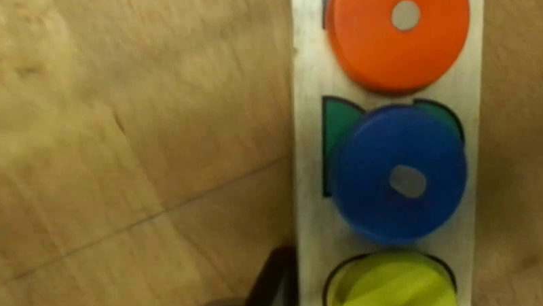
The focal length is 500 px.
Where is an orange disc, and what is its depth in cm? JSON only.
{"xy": [396, 7], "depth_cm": 13.8}
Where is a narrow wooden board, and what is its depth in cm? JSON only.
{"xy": [330, 244], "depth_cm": 15.7}
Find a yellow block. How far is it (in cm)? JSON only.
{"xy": [394, 281], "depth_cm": 15.1}
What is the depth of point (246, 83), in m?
0.149
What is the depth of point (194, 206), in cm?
15.4
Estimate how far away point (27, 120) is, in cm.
14.2
